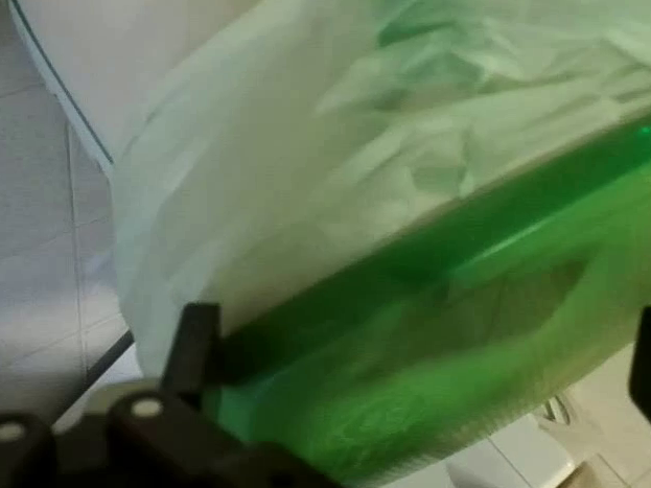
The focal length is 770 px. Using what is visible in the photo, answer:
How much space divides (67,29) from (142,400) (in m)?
0.165

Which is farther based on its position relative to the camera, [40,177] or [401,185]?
[40,177]

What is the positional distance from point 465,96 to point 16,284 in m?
0.329

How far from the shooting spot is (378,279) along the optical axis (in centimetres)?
14.6

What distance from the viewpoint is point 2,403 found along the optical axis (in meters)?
0.492

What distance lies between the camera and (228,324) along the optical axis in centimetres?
15.7

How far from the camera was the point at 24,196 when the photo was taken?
14.59 inches

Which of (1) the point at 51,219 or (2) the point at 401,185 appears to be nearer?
(2) the point at 401,185

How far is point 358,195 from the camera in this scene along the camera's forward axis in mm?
155

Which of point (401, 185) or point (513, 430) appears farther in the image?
point (513, 430)

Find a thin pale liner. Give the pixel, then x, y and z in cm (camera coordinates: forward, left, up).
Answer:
(336, 135), at (16.0, -0.2, 2.3)

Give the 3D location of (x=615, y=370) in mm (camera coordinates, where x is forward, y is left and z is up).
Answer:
(811, -299, -131)

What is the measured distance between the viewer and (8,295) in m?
0.417

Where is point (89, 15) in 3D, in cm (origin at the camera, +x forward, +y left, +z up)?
(23.1, 7.2, 7.0)

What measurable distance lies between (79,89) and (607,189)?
0.162 meters

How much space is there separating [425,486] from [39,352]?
0.821 ft

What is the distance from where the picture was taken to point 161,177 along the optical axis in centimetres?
18.1

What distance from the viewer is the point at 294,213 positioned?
0.518 feet
